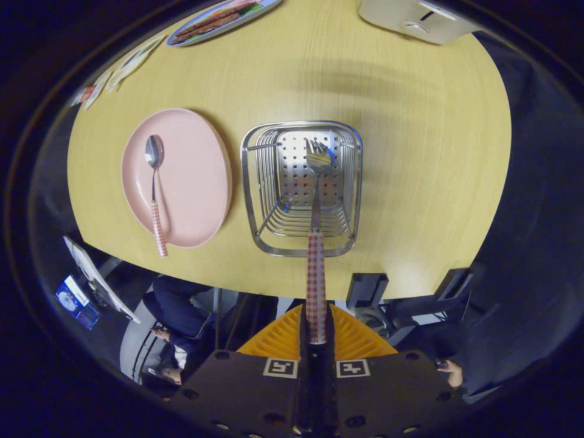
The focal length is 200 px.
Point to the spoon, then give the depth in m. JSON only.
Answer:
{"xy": [157, 219], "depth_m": 0.235}

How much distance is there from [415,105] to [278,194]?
0.659 feet

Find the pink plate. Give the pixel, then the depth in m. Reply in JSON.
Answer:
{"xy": [177, 176], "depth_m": 0.229}

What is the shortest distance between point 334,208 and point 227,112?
184 mm

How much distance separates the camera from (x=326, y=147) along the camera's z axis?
0.619 feet

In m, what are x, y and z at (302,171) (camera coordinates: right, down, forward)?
(0.010, -0.058, 0.207)

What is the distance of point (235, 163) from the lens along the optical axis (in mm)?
216

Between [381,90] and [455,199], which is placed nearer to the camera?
[381,90]

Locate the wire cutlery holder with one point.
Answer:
(301, 185)

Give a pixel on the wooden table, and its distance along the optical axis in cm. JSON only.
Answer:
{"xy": [416, 152], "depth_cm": 17.8}

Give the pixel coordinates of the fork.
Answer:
[316,231]

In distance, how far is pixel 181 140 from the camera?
203 millimetres

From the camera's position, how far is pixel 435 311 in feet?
2.300

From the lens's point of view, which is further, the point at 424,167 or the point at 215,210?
the point at 215,210

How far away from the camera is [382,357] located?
54 millimetres

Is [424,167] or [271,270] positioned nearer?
[424,167]

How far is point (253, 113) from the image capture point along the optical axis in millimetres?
185

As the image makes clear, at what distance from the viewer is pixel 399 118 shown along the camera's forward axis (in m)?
0.164

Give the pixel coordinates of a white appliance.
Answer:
(416, 18)

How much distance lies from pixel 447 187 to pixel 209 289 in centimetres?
173.0

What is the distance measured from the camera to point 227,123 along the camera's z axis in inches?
7.58

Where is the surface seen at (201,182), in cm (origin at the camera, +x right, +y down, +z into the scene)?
(-11.8, -5.3, 22.9)

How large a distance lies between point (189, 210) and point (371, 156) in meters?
0.248
